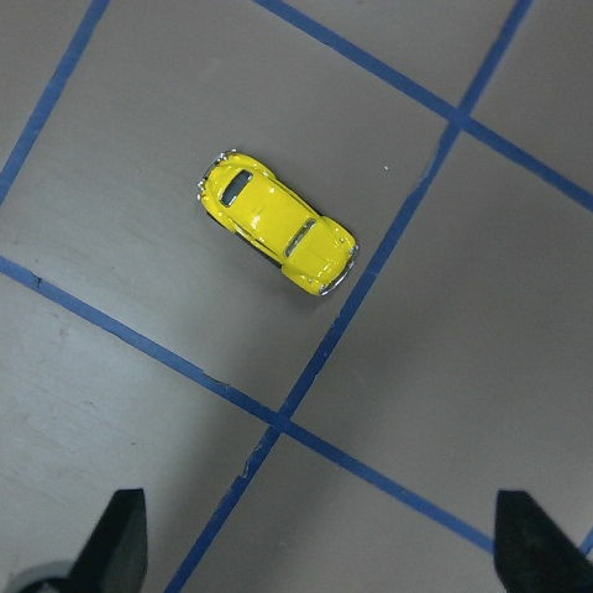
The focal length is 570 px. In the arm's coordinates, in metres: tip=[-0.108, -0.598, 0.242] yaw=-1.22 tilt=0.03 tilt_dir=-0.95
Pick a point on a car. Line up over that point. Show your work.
Car: pixel (313, 250)
Where the gripper would land: (278, 348)
Offset right in the image ≈ 0.022 m
Offset up in the image ≈ 0.069 m
Image right, in the arm's axes = (cos(yaw), sin(yaw)) = (cos(-1.22), sin(-1.22)) = (0.344, -0.939)
Image up, in the arm's axes = (-sin(yaw), cos(yaw)) = (0.939, 0.344)
Move = offset right × image right + offset up × image up = 0.022 × (0.344, -0.939) + 0.069 × (0.939, 0.344) = (0.072, 0.003) m
New position = tip + move = (-0.108, -0.598) + (0.072, 0.003) = (-0.036, -0.595) m
Distance to move = √(0.072² + 0.003²) = 0.072 m
Already lined up (within 0.02 m)? 0.072 ≥ 0.02, so no
